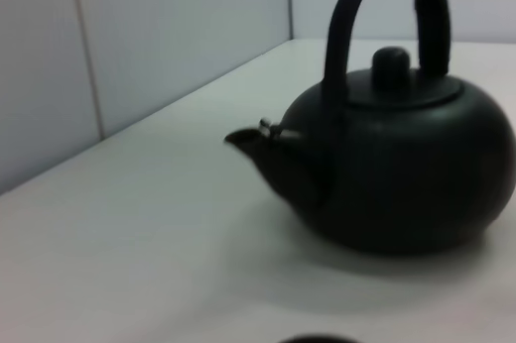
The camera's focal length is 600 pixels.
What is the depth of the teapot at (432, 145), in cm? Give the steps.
Actual size ≈ 12.0 cm
Edge pixels: (326, 62), (505, 203)
Apparent size = √((505 − 326)² + (203 − 62)²) = 228 px
Distance = focal length × actual size ÷ apparent size = 600 × 12.0 ÷ 228 = 31.6 cm
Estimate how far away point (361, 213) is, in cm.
31.4
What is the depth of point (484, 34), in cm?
71.6
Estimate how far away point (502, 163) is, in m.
0.31
